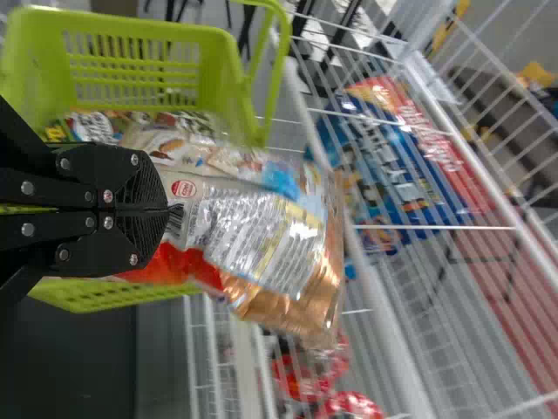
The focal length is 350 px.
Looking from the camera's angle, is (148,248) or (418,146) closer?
(148,248)

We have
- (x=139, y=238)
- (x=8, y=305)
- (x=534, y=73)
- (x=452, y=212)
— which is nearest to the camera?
(x=8, y=305)

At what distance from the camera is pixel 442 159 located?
47.5cm

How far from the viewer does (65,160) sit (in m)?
0.11

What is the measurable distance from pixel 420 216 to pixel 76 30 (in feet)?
1.56

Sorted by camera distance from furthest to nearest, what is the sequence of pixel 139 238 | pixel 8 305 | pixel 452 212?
1. pixel 452 212
2. pixel 139 238
3. pixel 8 305

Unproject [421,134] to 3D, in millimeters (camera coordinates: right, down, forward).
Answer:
(199, -104, 491)

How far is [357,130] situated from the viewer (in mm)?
512

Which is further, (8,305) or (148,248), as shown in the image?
(148,248)

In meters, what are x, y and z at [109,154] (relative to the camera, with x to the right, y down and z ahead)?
(-0.066, -0.020, 0.131)

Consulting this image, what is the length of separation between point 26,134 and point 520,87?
0.44 m

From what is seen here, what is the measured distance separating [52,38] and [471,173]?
551mm

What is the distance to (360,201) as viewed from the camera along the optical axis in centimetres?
49.1

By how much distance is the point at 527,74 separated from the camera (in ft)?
4.99

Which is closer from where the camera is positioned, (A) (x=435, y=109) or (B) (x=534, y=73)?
(A) (x=435, y=109)

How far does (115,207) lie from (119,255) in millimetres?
20

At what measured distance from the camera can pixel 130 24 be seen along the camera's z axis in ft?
1.32

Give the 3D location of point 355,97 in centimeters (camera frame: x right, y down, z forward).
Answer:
(11.1, -17.0, 52.7)

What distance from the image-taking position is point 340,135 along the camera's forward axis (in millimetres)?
529

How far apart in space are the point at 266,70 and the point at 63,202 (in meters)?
2.28

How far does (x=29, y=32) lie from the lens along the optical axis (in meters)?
0.37

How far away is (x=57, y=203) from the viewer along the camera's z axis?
4.27 inches

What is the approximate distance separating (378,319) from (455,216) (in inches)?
9.69
